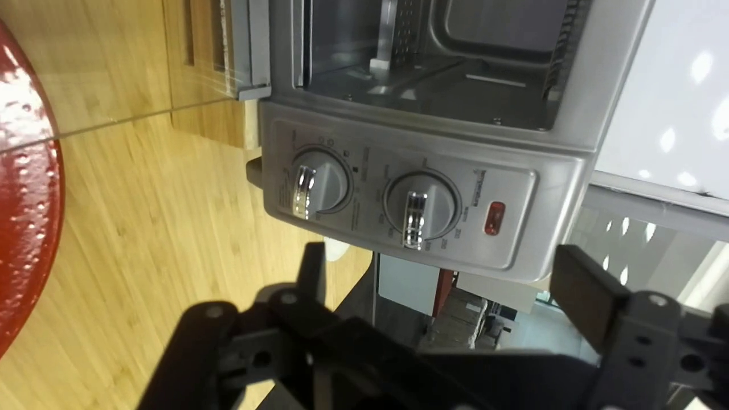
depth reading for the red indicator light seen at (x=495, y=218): 0.216m
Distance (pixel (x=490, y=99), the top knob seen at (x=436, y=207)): 0.080m
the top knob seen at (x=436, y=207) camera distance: 0.214m
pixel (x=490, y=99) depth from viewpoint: 0.246m
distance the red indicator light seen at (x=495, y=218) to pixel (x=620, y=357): 0.133m
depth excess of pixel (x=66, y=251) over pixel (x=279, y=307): 0.133m
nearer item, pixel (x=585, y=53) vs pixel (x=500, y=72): Pixel (x=585, y=53)
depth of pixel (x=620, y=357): 0.086m
